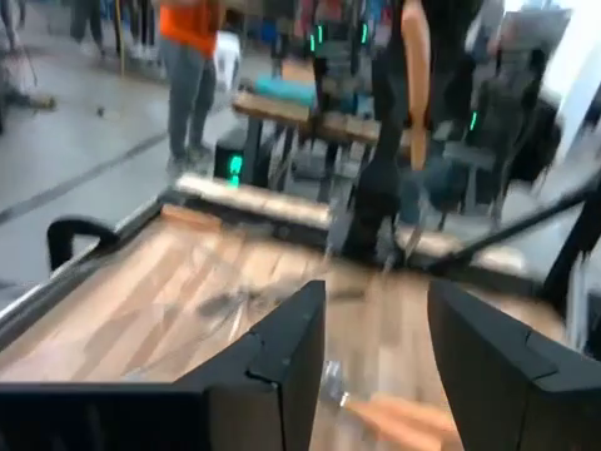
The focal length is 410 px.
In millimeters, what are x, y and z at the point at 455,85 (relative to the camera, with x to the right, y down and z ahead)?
(123, -112, 312)

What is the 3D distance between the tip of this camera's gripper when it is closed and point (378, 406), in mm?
398

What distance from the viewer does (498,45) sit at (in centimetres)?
31.0

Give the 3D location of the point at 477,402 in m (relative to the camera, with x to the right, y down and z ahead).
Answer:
(0.034, 0.034, 0.074)

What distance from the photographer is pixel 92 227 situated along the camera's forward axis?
0.624 metres

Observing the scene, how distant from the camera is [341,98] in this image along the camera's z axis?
0.379 m

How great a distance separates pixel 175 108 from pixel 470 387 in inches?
120.03

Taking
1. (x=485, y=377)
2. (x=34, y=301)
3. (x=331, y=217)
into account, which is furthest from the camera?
(x=331, y=217)

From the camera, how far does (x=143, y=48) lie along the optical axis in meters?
5.461

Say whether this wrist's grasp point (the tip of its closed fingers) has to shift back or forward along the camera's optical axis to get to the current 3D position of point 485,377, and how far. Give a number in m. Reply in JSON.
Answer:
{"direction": "back", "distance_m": 0.038}

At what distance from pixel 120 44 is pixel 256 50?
70.91 inches

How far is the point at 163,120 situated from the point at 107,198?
5.824ft

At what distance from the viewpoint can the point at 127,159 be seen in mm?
3215

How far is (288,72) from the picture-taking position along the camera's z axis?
2.320m

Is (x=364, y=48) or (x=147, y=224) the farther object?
(x=147, y=224)

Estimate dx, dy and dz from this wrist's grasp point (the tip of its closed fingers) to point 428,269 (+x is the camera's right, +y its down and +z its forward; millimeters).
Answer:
(214, 61, 615)

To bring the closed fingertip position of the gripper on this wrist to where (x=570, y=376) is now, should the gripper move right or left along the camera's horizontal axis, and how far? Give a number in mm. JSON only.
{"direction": "right", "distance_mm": 17}

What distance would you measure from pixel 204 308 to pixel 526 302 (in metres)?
0.558

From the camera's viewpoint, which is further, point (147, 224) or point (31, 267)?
point (31, 267)

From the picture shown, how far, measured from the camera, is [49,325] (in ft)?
1.625

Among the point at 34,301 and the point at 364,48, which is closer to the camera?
the point at 364,48

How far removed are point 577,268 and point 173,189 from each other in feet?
2.488

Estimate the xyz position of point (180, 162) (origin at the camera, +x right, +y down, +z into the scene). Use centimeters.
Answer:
(-87.8, -47.0, 312.3)

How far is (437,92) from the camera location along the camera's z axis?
305 mm

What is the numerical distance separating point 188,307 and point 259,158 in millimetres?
1687

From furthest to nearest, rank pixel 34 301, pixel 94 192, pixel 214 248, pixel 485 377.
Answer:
pixel 94 192, pixel 214 248, pixel 34 301, pixel 485 377

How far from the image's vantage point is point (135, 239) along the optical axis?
2.223 feet
